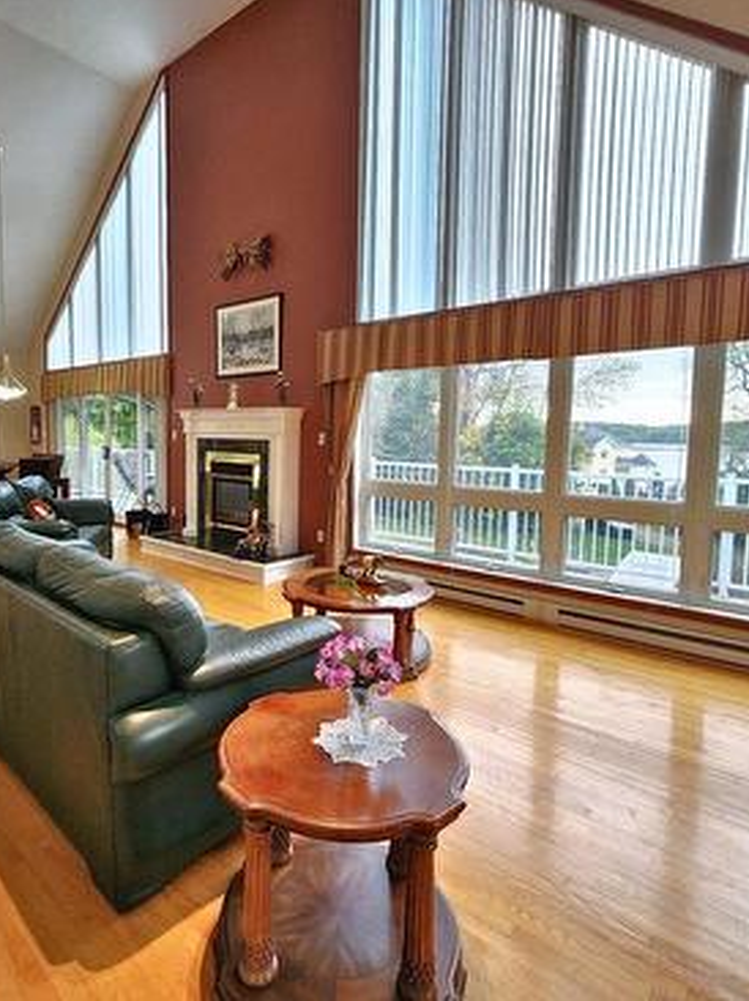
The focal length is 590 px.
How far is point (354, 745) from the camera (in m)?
1.461
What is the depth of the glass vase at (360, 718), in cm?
148.1
